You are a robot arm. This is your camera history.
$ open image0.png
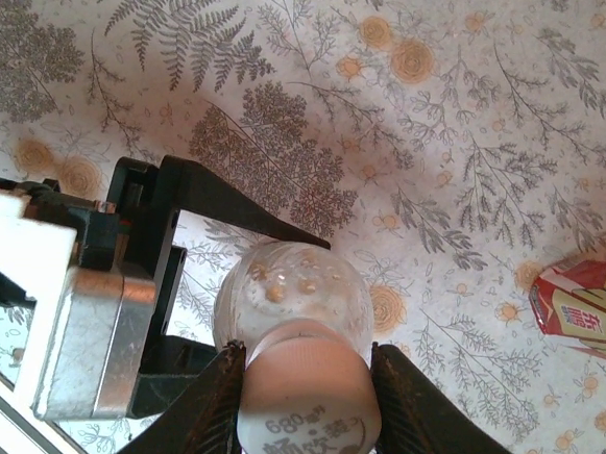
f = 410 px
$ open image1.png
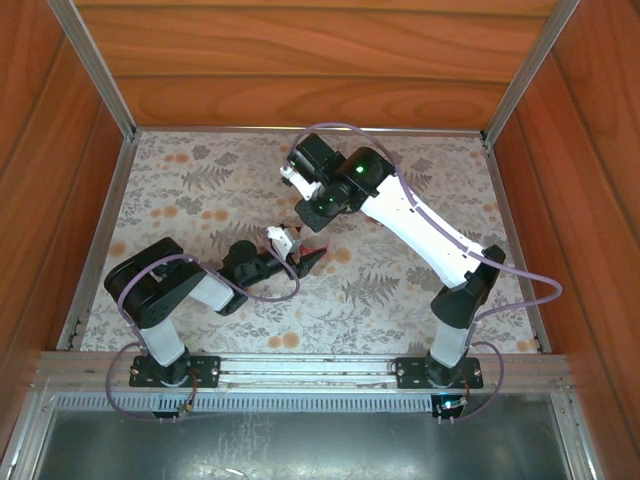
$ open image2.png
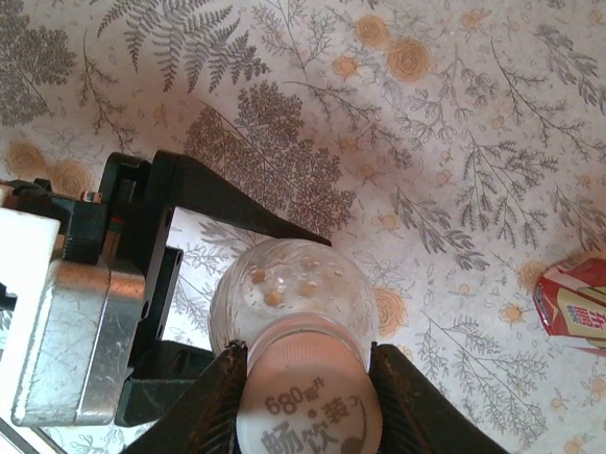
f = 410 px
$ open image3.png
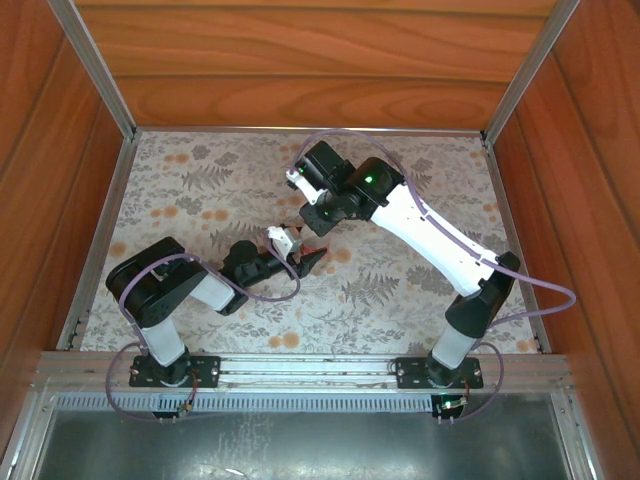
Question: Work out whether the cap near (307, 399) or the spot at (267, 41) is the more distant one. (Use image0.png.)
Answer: spot at (267, 41)

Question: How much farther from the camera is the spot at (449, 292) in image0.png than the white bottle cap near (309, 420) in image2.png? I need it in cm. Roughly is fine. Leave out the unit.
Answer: 28

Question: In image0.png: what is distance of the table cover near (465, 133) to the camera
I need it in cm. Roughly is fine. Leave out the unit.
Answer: 36

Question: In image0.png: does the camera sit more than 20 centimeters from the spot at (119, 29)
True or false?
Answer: True.

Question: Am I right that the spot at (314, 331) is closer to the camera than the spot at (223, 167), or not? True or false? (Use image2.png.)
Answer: True.

